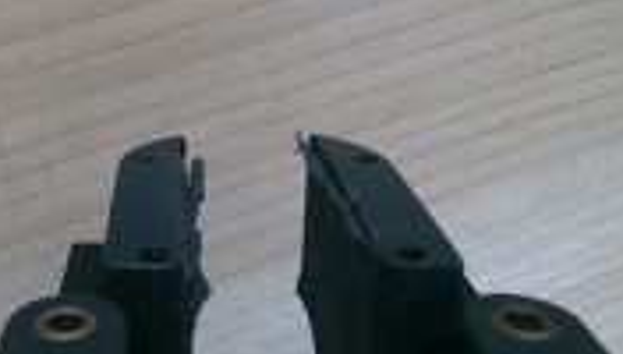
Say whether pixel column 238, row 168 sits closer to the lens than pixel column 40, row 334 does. No
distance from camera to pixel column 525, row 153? 7.0 inches
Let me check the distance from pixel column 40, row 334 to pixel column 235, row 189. 3.7 inches
